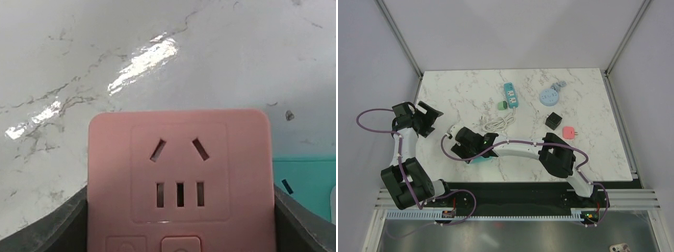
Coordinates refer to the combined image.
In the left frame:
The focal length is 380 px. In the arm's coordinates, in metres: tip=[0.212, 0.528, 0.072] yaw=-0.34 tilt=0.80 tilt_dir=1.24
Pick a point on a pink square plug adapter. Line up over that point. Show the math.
Pink square plug adapter: at (180, 196)
Spot straight below the gripper: (183, 191)
Error right in the image ≈ -0.001 m
Error up in the image ≈ 0.005 m
Image right, in the arm's axes = (cos(yaw), sin(yaw)) = (cos(-0.34), sin(-0.34)) = (0.943, -0.333)
Image up, in the arm's axes = (-sin(yaw), cos(yaw)) = (0.333, 0.943)
Move = error right * image right + error up * image up = -0.001 * (0.943, -0.333) + 0.005 * (0.333, 0.943) = (0.001, 0.005) m
Target = tip + move = (0.212, 0.528) + (0.001, 0.005) = (0.213, 0.533) m
Length of the move = sqrt(0.001^2 + 0.005^2) = 0.005 m
Lined up before moving (within 0.02 m)? 0.005 < 0.02, so yes
